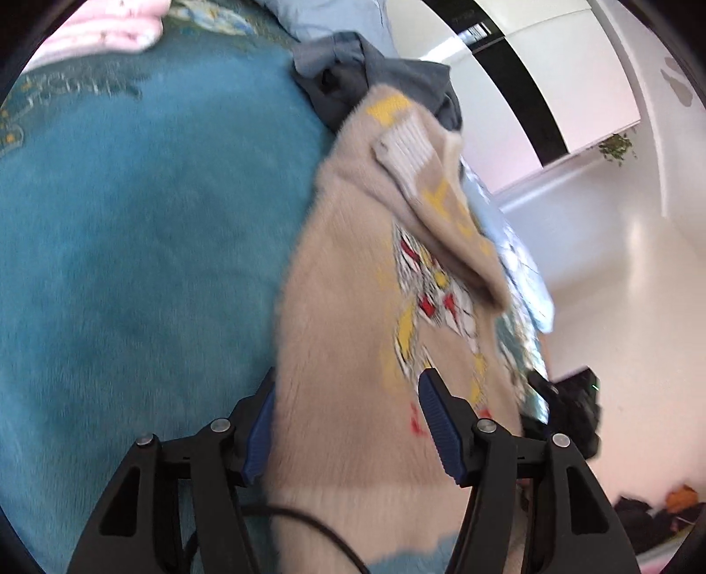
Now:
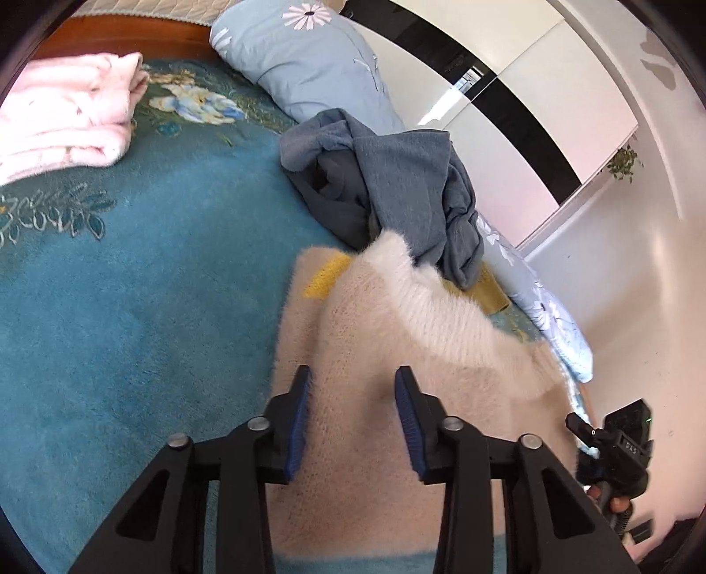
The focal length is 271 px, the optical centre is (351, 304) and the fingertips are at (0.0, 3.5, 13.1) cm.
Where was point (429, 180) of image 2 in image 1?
[426, 100]
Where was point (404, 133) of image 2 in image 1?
[410, 60]
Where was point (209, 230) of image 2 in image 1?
[234, 106]
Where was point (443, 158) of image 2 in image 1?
[441, 86]
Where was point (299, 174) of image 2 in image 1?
[309, 79]
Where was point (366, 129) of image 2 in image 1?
[377, 51]
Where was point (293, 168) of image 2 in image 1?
[307, 73]
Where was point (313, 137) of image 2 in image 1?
[330, 50]
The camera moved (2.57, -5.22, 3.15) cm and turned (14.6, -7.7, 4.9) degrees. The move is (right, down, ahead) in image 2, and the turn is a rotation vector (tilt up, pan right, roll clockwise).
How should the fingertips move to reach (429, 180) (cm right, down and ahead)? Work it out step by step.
In image 1: (426, 100)
Lens distortion: too large to triangulate
Depth by eye ≈ 25.3 cm
Right of the camera ≈ 8.2 cm
Down from the camera ≈ -12.9 cm
Offset = (right, down, depth) - fingertips = (8.2, -12.9, 25.3) - (0.0, 3.5, 13.1) = (8.2, -16.4, 12.2) cm
Would the fingertips close on that exact spot? no
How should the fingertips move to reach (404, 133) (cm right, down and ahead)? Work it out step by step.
In image 1: (410, 60)
Lens distortion: too large to triangulate
Depth by eye ≈ 23.2 cm
Right of the camera ≈ 5.4 cm
Down from the camera ≈ -17.4 cm
Offset = (right, down, depth) - fingertips = (5.4, -17.4, 23.2) - (0.0, 3.5, 13.1) = (5.4, -20.9, 10.1) cm
Would the fingertips close on that exact spot? no
